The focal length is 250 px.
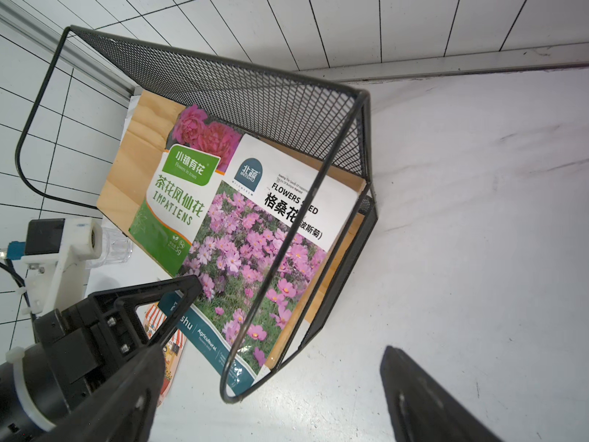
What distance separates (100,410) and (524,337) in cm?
35.7

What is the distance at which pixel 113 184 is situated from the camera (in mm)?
282

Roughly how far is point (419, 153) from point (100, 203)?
40.4cm

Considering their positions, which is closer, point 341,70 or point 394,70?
point 394,70

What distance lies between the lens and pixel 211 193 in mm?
223

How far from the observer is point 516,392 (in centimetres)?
26.8

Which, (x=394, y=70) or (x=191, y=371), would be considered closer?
(x=394, y=70)

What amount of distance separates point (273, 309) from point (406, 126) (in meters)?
0.283

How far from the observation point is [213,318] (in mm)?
205

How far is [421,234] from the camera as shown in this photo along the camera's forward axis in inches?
12.41

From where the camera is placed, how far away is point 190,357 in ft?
1.339

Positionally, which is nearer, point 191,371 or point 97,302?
point 97,302

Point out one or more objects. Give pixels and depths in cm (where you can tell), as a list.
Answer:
- shelf (272, 100)
- pink-flower bag (253, 245): 20.2 cm

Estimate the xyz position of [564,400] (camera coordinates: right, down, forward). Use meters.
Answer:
(0.252, 0.157, 0.256)

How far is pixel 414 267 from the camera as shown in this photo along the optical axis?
0.313 m

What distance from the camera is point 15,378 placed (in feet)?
0.425

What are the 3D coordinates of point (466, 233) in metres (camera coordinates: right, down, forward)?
(0.194, 0.014, 0.300)

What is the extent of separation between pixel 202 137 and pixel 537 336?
37.9cm
